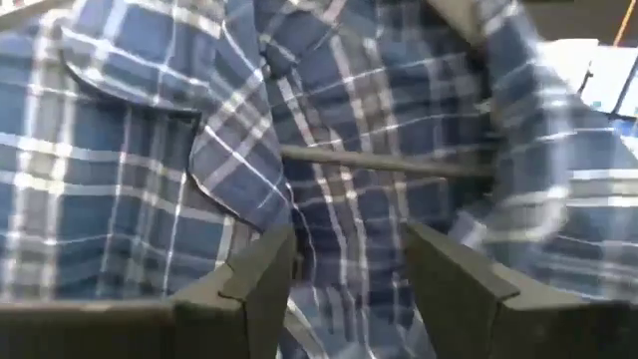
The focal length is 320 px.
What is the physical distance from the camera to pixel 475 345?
0.218 ft

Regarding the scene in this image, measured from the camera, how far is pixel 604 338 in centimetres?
4.0

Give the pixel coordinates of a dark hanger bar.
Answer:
[379,163]

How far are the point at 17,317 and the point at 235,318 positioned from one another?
2.7cm

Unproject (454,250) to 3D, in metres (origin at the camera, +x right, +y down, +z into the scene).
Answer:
(0.033, 0.017, 0.081)

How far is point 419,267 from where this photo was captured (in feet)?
0.301

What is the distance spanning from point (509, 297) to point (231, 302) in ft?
0.166

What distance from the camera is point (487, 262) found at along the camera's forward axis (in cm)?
7.4

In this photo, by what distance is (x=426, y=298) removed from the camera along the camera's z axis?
8.8 cm

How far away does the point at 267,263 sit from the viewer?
0.072 meters

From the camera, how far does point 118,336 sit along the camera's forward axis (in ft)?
0.115

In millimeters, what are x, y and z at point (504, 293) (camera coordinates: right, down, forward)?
(35, 21, 60)

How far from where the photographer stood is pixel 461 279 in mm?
71

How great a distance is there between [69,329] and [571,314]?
0.206 feet

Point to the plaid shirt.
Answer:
[301, 227]
